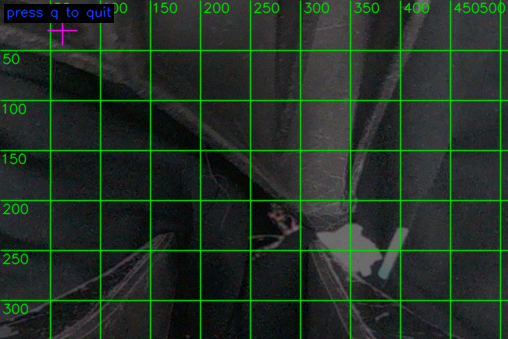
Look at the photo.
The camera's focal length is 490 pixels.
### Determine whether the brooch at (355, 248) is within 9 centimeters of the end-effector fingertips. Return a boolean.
True

